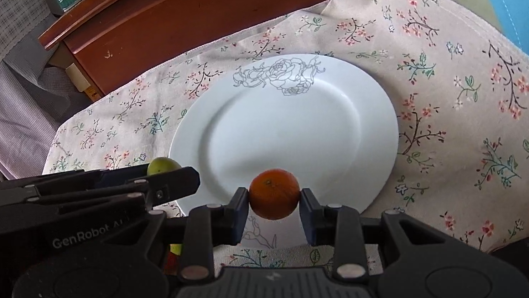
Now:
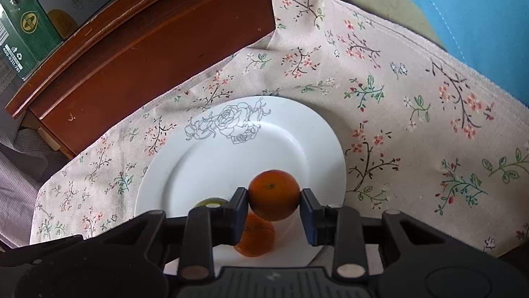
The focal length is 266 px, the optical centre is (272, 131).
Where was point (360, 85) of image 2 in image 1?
[412, 60]
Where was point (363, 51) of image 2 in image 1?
[421, 29]
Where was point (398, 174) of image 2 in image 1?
[443, 145]
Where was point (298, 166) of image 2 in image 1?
[350, 123]
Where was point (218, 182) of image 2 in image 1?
[264, 131]
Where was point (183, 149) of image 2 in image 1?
[228, 95]
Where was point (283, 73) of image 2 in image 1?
[336, 39]
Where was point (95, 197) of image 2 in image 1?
[122, 136]
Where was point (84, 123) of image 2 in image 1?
[121, 62]
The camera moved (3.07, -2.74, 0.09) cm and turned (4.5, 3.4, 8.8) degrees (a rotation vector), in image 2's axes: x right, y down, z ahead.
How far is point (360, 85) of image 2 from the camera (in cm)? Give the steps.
In image 1: (412, 60)
Lens distortion: too large to triangulate
Depth: about 24.9 cm
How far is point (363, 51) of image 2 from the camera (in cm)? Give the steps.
In image 1: (421, 29)
Lens distortion: too large to triangulate
Depth: about 22.4 cm
